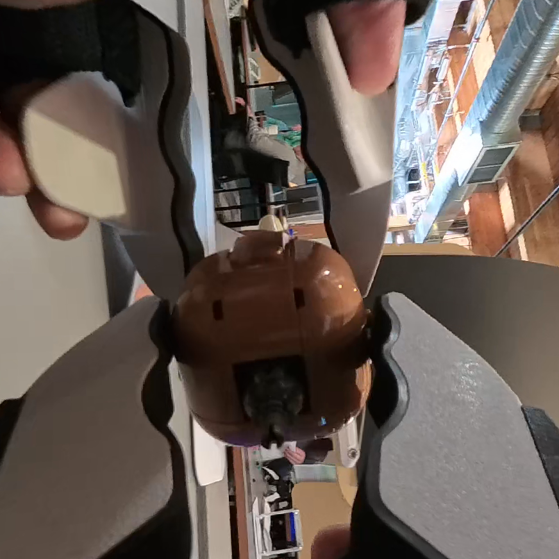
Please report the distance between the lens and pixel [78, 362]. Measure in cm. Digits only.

9.8

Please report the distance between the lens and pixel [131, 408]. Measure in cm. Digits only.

8.6

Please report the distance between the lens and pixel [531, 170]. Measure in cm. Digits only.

512.2

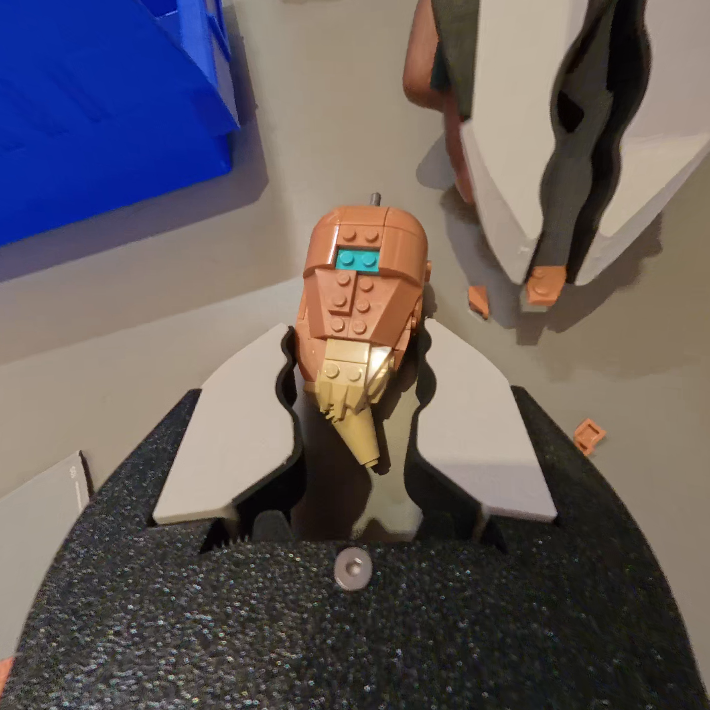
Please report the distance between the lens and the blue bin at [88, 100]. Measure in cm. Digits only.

14.2

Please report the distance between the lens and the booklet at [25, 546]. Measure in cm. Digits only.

14.9

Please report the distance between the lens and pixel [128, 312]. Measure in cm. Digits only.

18.2

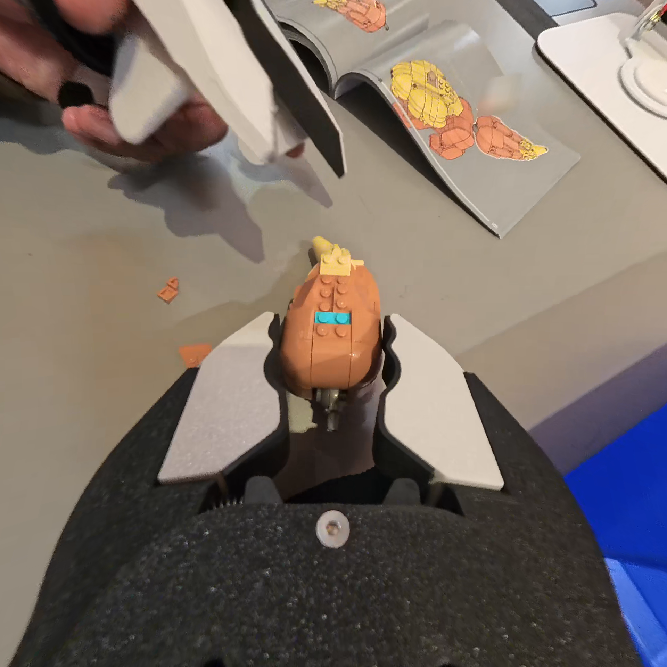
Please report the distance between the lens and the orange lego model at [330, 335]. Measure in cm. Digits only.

11.9

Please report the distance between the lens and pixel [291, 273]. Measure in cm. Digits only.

18.3

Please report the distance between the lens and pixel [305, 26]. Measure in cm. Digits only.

21.7

